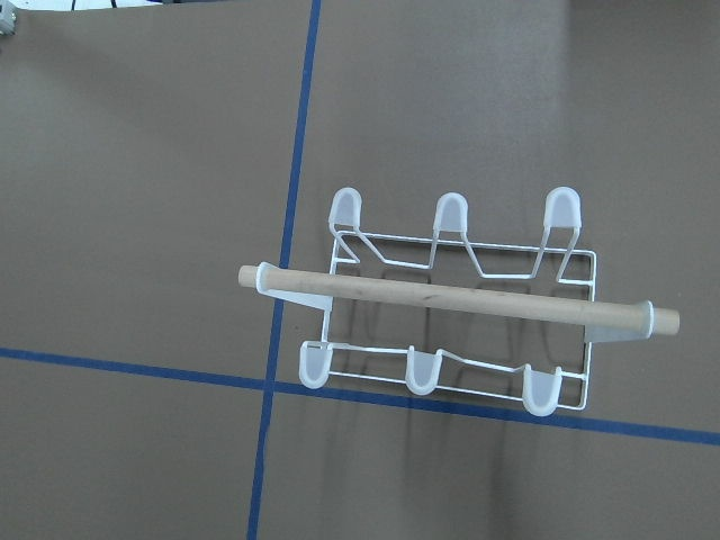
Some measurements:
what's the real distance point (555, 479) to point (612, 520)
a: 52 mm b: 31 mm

a

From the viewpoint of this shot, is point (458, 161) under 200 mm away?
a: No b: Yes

a

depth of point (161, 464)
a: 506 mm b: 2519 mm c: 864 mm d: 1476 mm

a

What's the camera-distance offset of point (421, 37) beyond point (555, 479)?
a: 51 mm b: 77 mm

b

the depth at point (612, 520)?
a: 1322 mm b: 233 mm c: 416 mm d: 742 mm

c

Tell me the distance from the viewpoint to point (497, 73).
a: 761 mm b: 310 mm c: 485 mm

c

